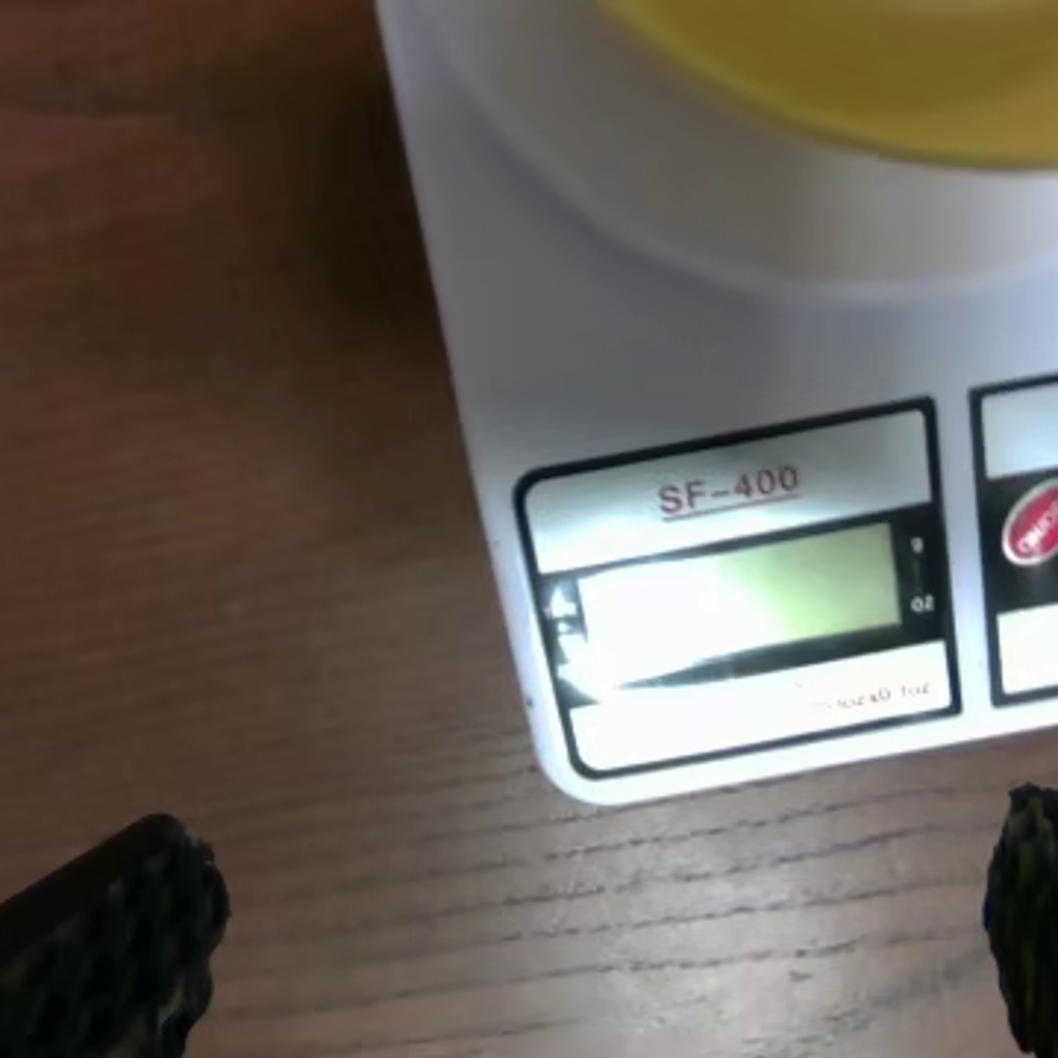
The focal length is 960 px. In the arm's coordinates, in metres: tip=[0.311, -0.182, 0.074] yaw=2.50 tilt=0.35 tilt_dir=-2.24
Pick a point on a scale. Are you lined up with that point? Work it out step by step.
Scale: at (938, 436)
Where the gripper would land: (594, 691)
Error right in the image ≈ 0.054 m
Error up in the image ≈ 0.043 m
Image right, in the arm's axes = (cos(yaw), sin(yaw)) = (cos(2.50), sin(2.50)) = (-0.801, 0.598)
Image up, in the arm's axes = (-sin(yaw), cos(yaw)) = (-0.598, -0.801)
Move = error right × image right + error up × image up = 0.054 × (-0.801, 0.598) + 0.043 × (-0.598, -0.801) = (-0.069, -0.002) m
Goal = tip + move = (0.311, -0.182) + (-0.069, -0.002) = (0.242, -0.184) m
Length of the move = √((-0.069)² + (-0.002)²) = 0.069 m
Lined up (within 0.02 m)? 0.069 ≥ 0.02, so no
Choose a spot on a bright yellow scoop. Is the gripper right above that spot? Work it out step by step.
Bright yellow scoop: at (971, 83)
Where the gripper would land: (594, 691)
Error right in the image ≈ 0.045 m
Error up in the image ≈ 0.086 m
Image right, in the arm's axes = (cos(yaw), sin(yaw)) = (cos(2.50), sin(2.50)) = (-0.801, 0.598)
Image up, in the arm's axes = (-sin(yaw), cos(yaw)) = (-0.598, -0.801)
Move = error right × image right + error up × image up = 0.045 × (-0.801, 0.598) + 0.086 × (-0.598, -0.801) = (-0.087, -0.042) m
Goal = tip + move = (0.311, -0.182) + (-0.087, -0.042) = (0.224, -0.224) m
Length of the move = √((-0.087)² + (-0.042)²) = 0.097 m
Lined up (within 0.02 m)? 0.097 ≥ 0.02, so no
